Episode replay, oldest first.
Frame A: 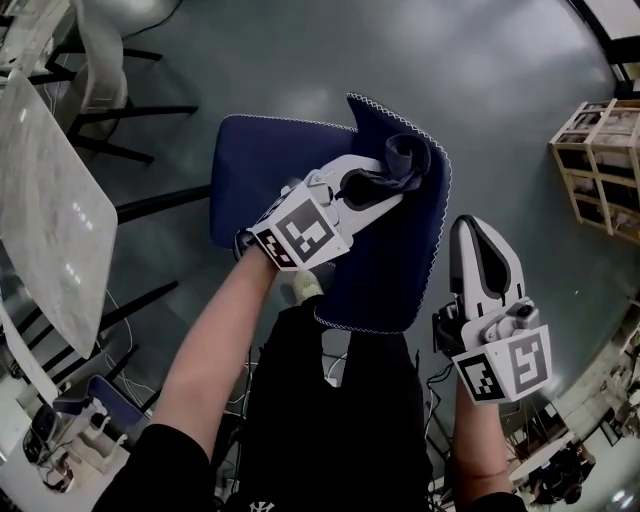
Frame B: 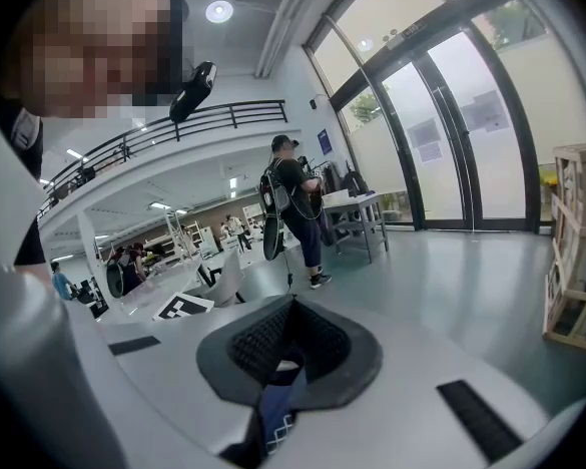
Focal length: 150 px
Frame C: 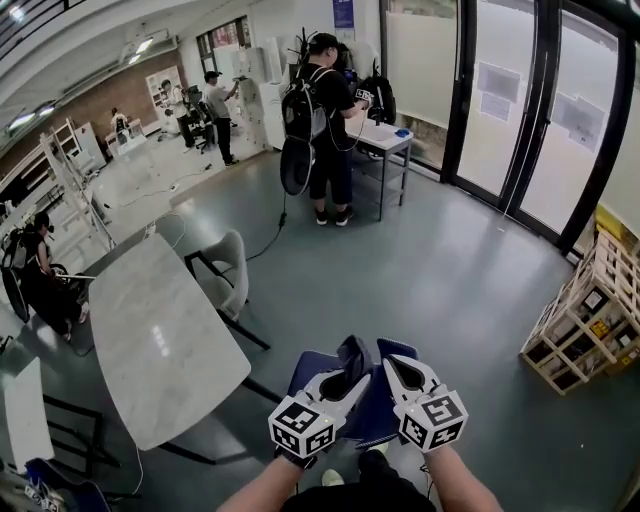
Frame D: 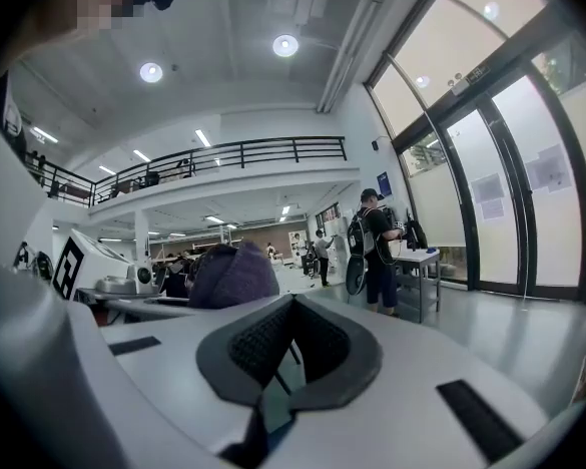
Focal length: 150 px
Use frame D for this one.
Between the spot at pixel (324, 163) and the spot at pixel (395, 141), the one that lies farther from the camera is the spot at pixel (324, 163).
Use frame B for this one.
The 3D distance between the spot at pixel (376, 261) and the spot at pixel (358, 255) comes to 0.35 m.
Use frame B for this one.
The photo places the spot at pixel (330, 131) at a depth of 2.40 m.
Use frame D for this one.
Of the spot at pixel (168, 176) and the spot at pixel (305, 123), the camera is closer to the spot at pixel (168, 176).
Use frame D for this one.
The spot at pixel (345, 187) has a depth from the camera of 4.09 m.
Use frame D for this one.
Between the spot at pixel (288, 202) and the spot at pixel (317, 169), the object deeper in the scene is the spot at pixel (288, 202).
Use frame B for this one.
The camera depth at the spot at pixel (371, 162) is 2.30 m.
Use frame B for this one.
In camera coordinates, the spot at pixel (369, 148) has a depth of 2.21 m.
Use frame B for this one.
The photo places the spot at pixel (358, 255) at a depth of 2.03 m.
